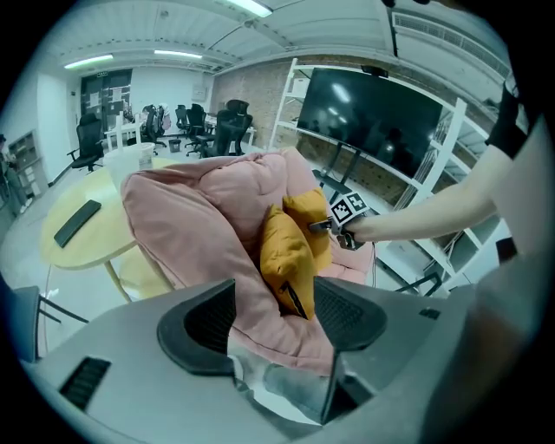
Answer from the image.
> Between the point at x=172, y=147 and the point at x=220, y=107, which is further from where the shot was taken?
point at x=220, y=107
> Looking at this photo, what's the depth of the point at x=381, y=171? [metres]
1.48
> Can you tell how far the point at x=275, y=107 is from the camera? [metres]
2.27
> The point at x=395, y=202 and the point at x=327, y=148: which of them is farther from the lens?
point at x=327, y=148
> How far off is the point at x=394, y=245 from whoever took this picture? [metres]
1.48
